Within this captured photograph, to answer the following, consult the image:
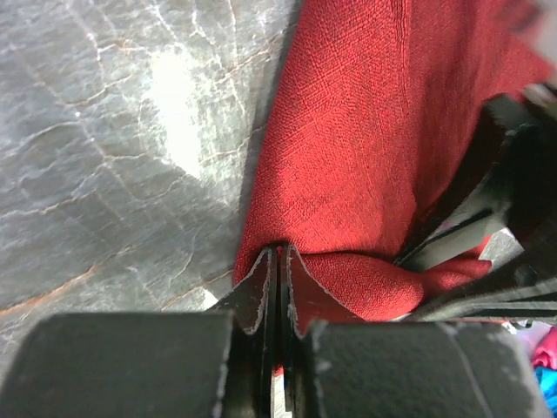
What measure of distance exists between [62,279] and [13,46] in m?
0.066

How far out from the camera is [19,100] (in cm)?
8.3

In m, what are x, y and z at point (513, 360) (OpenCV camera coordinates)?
(0.021, 0.014, 0.031)

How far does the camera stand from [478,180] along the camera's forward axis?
6.05 inches

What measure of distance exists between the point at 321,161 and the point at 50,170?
0.311 ft

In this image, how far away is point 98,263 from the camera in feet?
0.366

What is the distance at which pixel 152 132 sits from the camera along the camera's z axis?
0.105 meters

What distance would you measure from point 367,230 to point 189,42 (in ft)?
0.393

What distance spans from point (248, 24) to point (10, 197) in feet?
0.280

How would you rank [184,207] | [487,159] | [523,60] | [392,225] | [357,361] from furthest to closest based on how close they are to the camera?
[523,60] > [392,225] > [487,159] > [184,207] > [357,361]

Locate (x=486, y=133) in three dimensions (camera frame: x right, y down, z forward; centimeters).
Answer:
(8.8, -3.3, 14.7)

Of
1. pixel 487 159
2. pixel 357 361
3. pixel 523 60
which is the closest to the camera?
pixel 357 361

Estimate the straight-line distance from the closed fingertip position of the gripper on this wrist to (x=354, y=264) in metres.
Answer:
0.042

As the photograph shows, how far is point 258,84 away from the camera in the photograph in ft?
0.390

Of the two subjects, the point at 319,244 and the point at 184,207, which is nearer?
the point at 184,207

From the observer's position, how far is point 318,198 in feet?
0.490

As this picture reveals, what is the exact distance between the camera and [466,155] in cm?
16.2

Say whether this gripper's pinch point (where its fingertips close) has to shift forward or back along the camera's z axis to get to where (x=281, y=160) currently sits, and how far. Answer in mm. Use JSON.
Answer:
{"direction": "back", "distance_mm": 18}

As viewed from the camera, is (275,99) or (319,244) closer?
(275,99)

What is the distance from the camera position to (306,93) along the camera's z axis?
0.125 m

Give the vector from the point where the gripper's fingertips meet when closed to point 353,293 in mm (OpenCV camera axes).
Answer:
(35, 21, 11)

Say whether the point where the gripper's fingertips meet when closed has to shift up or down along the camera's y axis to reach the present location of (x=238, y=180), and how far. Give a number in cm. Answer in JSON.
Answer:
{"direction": "up", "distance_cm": 3.0}

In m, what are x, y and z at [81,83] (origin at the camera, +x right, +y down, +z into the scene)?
(-0.054, -0.034, 0.089)

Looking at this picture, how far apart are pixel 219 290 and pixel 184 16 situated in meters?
0.103

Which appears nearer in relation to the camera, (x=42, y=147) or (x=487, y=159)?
(x=42, y=147)

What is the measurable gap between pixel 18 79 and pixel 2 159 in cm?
2.1

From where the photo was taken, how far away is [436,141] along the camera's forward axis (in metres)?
0.187
